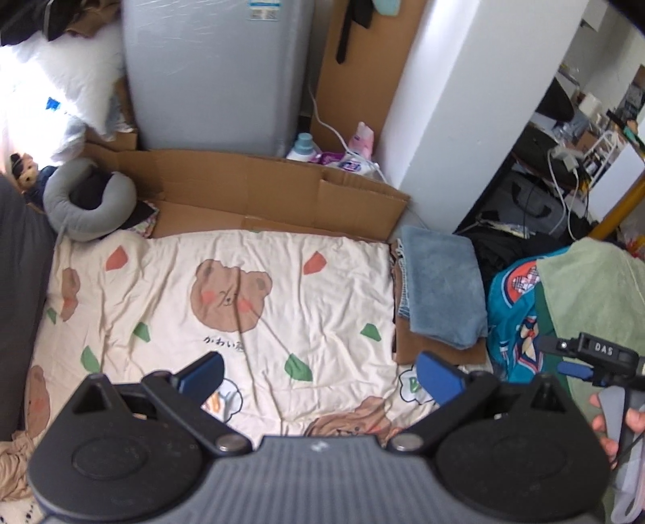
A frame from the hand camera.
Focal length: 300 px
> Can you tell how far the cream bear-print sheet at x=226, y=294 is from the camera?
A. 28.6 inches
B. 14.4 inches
A. 28.6 inches
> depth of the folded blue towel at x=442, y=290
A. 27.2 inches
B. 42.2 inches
A. 27.2 inches
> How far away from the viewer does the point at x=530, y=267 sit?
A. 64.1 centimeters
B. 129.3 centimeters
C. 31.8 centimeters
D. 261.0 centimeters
A. 64.1 centimeters
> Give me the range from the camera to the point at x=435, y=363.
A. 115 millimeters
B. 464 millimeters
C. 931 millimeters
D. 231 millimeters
A. 115 millimeters
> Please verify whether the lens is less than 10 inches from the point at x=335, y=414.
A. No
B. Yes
A. No
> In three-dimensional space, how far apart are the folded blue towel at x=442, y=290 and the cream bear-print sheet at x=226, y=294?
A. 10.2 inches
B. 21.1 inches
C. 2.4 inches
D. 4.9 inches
B. 21.1 inches
